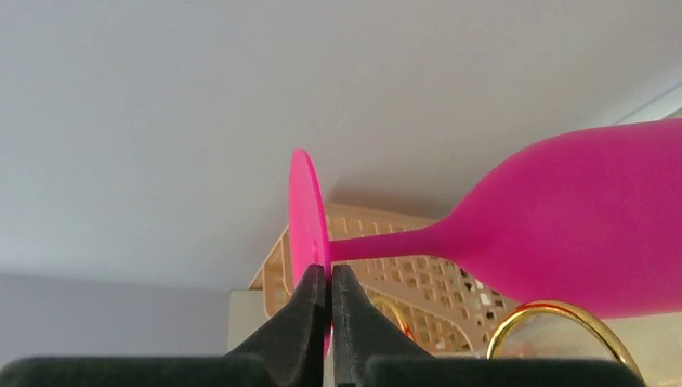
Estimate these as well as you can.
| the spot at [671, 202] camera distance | 16.2 cm. |
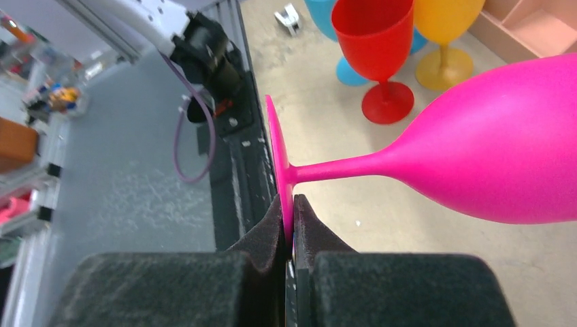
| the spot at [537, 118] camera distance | 11.0 cm. |
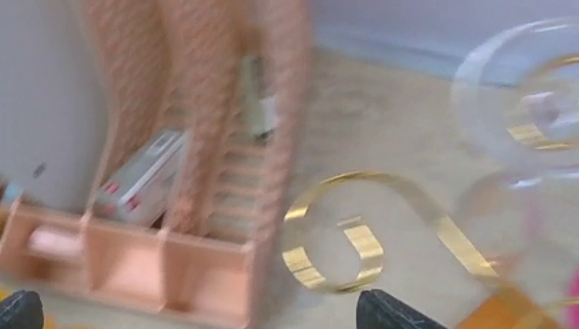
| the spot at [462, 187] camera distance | 61.1 cm. |
